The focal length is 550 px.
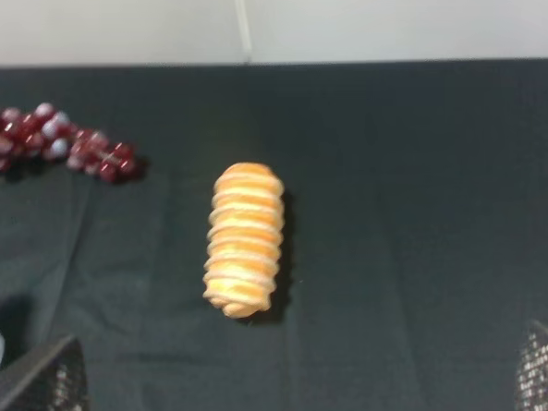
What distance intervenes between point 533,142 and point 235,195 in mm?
296

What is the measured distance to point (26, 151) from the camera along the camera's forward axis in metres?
0.558

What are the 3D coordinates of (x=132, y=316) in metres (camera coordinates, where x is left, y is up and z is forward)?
(0.119, -0.094, 0.471)

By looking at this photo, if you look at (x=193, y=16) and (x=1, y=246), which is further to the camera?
(x=193, y=16)

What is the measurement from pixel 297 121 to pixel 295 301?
8.03 inches

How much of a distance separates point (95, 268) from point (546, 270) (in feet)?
1.273

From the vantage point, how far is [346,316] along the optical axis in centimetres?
45.7

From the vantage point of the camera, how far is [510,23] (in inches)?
23.05

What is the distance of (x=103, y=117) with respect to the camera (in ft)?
1.977

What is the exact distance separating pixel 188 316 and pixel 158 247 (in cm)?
7.6

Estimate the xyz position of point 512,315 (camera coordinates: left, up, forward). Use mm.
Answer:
(-191, -88, 448)

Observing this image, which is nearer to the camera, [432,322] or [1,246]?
[432,322]

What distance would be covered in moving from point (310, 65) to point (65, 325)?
0.373m

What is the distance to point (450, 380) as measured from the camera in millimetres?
423

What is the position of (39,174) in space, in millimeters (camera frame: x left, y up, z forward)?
(236, 31, 565)

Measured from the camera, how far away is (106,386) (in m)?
0.439

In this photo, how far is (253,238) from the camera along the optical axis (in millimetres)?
465

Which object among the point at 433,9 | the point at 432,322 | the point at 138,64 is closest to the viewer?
the point at 432,322

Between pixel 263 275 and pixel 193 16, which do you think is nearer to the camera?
pixel 263 275

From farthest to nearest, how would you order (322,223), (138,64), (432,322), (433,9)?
(138,64) > (433,9) > (322,223) > (432,322)

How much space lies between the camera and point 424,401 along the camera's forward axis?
0.416 m

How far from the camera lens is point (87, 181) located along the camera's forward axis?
0.555 metres

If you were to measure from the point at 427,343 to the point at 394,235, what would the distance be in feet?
0.331
